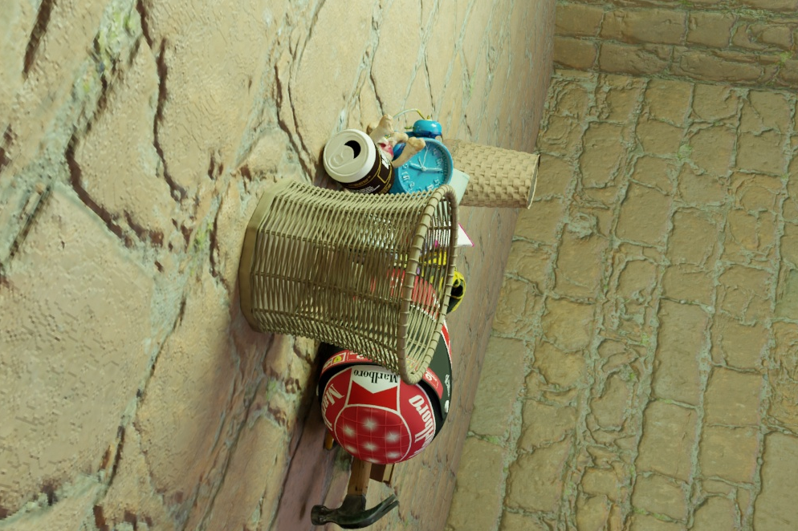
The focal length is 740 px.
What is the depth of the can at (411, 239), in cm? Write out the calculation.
Edges: (400, 194), (420, 253)
True span across the line of sight: about 11.4 cm
Span in pixels = sqrt((420 - 400)^2 + (253 - 194)^2) = 62 px
Distance = focal length * true span / span in pixels = 740 * 11.4 / 62 = 136.1 cm
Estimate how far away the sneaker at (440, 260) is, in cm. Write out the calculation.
Edges: (460, 224), (447, 314)
True span across the line of sight: about 18.9 cm
Span in pixels = sqrt((460 - 447)^2 + (314 - 224)^2) = 91 px
Distance = focal length * true span / span in pixels = 740 * 18.9 / 91 = 153.7 cm
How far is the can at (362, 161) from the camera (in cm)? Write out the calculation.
Edges: (322, 158), (391, 158)
True span across the line of sight: about 9.4 cm
Span in pixels = 391 - 322 = 69 px
Distance = focal length * true span / span in pixels = 740 * 9.4 / 69 = 100.8 cm
